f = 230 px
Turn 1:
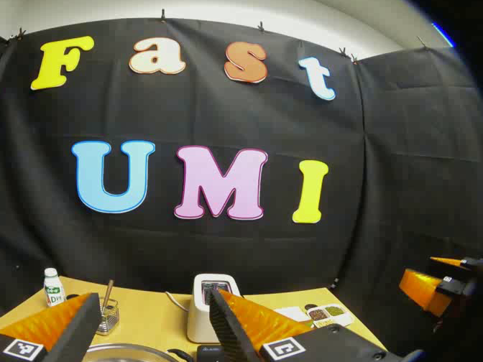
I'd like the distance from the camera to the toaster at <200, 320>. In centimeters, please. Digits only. 47.4
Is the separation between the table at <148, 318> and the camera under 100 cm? Yes.
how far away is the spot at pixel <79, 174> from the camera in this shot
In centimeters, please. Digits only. 72.6
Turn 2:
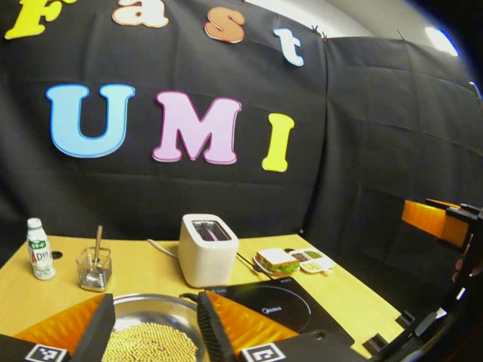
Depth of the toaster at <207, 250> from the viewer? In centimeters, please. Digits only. 53.5
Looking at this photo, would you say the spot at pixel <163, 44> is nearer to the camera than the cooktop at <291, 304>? No.
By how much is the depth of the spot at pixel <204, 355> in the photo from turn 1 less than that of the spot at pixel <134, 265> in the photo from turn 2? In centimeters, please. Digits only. 19.9
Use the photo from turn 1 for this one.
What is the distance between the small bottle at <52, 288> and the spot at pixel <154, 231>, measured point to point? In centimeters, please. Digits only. 46.7
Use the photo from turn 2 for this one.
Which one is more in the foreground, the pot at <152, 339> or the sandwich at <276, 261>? pot
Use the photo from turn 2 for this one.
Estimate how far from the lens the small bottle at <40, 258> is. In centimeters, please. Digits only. 37.6
